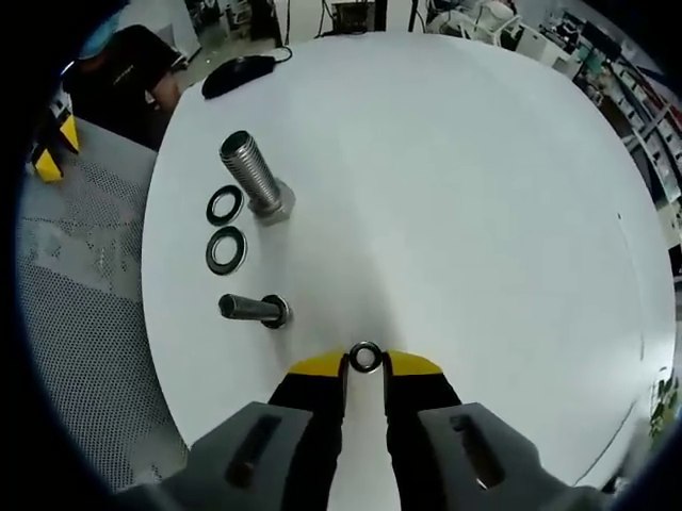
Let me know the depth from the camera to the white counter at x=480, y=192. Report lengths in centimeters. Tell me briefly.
Approximately 15.0 cm.
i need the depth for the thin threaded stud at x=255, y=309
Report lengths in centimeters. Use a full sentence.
The camera is 8.6 cm from the thin threaded stud at x=255, y=309.
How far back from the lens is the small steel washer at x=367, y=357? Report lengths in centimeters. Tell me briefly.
11.8 cm or so.
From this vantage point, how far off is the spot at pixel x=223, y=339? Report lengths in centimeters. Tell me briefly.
Estimated at 12.5 cm.
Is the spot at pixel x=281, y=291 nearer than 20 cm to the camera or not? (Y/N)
Y
